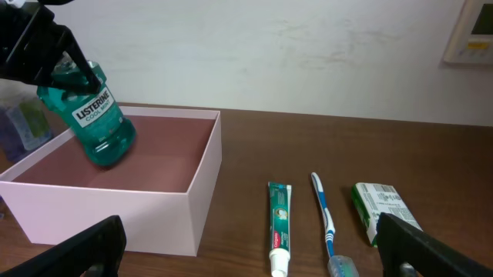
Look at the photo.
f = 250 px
How far should I advance the hand so its fingertips are level with the teal Listerine mouthwash bottle? Report lengths in metres. Roughly is fine.
0.23m
State the lateral offset of the teal Listerine mouthwash bottle with respect to the gripper tips. Report lengths in metres. Roughly is fine.
left: 0.20m
how far r the fingers from the toothbrush at (317, 184)
Report lengths in metres. Roughly is fine.
0.30m
Still short of the toothpaste tube at (280, 191) after the jaws advance 0.41m straight ahead? True or false?
false
Determine the left-right offset of the toothpaste tube at (280, 191) from the fingertips. Report lengths in metres. Roughly is fine.
right: 0.05m
